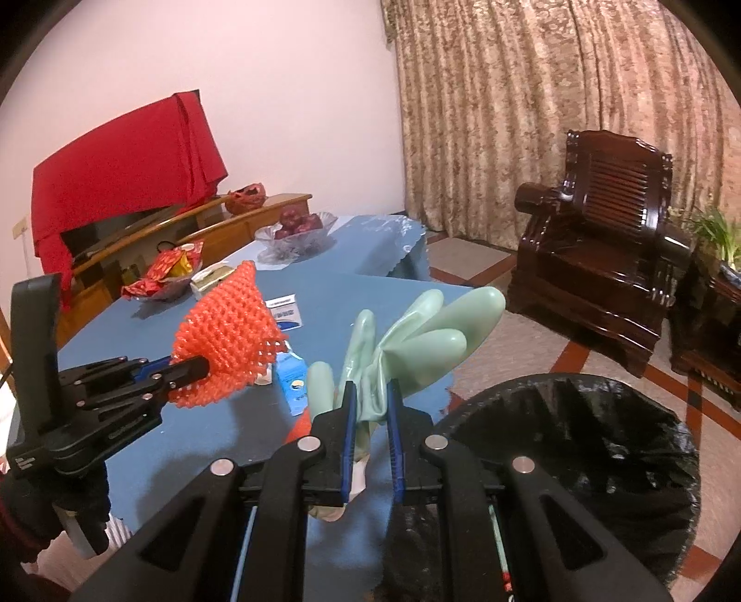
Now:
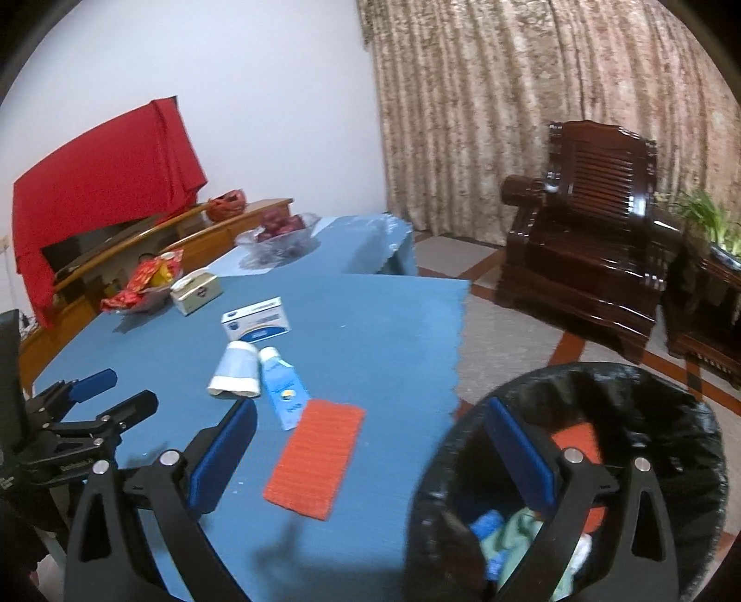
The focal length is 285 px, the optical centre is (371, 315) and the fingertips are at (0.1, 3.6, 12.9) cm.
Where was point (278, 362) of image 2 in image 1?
[290, 355]
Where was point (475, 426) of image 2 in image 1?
[459, 423]
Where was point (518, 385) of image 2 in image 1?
[505, 389]
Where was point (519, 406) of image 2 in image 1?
[503, 409]
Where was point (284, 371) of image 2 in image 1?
[295, 363]
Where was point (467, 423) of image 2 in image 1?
[454, 419]
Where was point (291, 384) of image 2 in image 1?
[301, 375]
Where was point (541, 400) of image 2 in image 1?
[526, 406]
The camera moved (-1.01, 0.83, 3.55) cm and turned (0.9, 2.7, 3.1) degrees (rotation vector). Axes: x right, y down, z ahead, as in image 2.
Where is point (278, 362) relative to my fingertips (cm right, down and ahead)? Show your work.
In image 1: (290, 355)
Lens distortion: small
Corrected for the turn = (290, 355) rotated by (-0.9, -2.7, -3.1) degrees = (278, 365)
Disparity in y = 365 - 362 = 3 px, too small to triangulate
Estimated depth ≈ 36.5 cm
Right of the camera ≈ -12.5 cm
Down from the camera ≈ 6.3 cm
From the fingertips = (right, down, depth) - fingertips = (-12.5, 6.3, 36.5) - (0.1, 3.6, 12.9) = (-12.6, 2.7, 23.6) cm
Between the fingers? no
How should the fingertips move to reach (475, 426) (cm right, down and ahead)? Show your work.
In image 1: (459, 423)
Lens distortion: significant, but it mostly cancels in the depth
Corrected for the turn = (459, 423) rotated by (-0.9, -2.7, -3.1) degrees = (451, 422)
Disparity in x = 451 - 475 = -24 px
Pixels from centre = 451 - 371 = 80 px
Depth = (focal length * move right - pixels from centre * move ahead) / disparity = (285 * (-1.01) - 80 * 3.55) / (-24) = (-287.85 - 284) / (-24) = -571.85 / (-24) = 23.8 cm
Right of the camera ≈ 9.7 cm
Down from the camera ≈ 10.3 cm
From the fingertips = (right, down, depth) - fingertips = (9.7, 10.3, 23.8) - (0.1, 3.6, 12.9) = (9.6, 6.7, 10.9) cm
Between the fingers? no
